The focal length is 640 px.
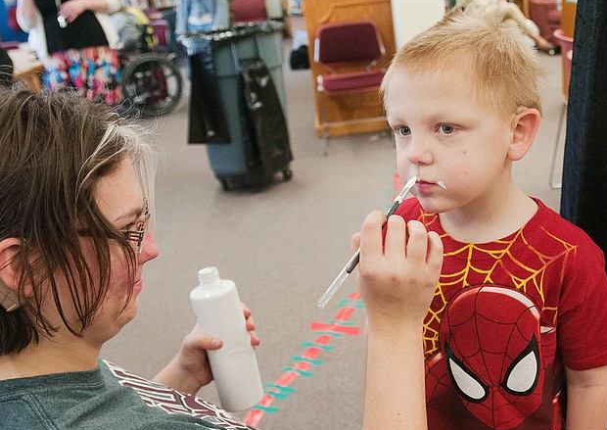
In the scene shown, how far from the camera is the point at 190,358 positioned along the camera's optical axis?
1.17 metres

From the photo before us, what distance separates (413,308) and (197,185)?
12.8 feet

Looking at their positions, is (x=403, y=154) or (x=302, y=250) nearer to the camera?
(x=403, y=154)

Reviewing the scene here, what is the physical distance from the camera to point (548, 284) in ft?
2.95

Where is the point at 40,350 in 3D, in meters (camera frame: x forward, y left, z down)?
(0.75, 0.31, 0.16)

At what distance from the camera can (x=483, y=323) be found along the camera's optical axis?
3.10ft

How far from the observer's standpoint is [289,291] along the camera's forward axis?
286 centimetres

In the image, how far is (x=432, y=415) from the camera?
1.02 metres

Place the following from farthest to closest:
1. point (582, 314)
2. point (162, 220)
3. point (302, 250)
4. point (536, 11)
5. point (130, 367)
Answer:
1. point (536, 11)
2. point (162, 220)
3. point (302, 250)
4. point (130, 367)
5. point (582, 314)

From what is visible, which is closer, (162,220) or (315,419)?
(315,419)

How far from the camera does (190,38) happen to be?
3818 mm

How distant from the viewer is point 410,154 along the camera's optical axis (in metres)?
0.88

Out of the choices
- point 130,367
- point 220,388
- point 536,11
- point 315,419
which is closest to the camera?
point 220,388

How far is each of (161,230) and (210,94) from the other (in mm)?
875

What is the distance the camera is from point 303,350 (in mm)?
2401

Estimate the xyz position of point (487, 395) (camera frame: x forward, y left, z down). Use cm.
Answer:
(96, -27, 27)

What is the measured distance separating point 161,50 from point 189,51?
5.96 metres

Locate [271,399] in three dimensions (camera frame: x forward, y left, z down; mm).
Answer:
(2149, 106, 612)

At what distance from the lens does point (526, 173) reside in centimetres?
378

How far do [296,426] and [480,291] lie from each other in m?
1.23

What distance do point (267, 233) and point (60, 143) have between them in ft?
9.22

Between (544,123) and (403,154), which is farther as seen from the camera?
(544,123)

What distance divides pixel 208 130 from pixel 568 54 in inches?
82.0
